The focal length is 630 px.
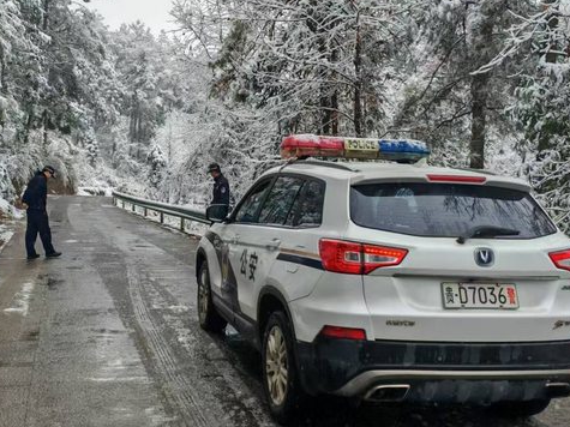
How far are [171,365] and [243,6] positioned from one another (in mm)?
9216

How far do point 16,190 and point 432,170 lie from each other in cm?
3439

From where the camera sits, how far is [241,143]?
16275 mm

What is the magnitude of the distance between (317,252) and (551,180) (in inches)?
278

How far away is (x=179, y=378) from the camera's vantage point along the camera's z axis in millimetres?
5464

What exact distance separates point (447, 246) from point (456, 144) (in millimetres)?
13134

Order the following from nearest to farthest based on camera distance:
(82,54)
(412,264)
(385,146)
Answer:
(412,264) < (385,146) < (82,54)

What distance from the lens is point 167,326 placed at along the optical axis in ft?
23.8

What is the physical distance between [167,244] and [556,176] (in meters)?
9.60

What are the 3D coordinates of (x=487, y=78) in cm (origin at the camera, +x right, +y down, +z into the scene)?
(441, -296, 1441)

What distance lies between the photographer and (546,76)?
367 inches

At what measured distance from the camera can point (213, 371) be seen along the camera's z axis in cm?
568

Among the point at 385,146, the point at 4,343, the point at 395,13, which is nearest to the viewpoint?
the point at 385,146

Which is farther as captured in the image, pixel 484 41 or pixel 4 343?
pixel 484 41

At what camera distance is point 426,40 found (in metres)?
15.1

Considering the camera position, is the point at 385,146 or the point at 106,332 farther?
the point at 106,332

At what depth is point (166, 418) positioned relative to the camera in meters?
4.59

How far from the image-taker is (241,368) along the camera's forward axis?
5779mm

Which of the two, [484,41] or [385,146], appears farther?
[484,41]

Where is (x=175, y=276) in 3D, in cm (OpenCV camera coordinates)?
(-189, 109, 1079)

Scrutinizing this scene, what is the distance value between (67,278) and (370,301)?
7.83 meters

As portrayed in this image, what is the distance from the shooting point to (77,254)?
1341cm

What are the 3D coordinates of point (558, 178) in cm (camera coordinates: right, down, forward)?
(383, -50, 937)
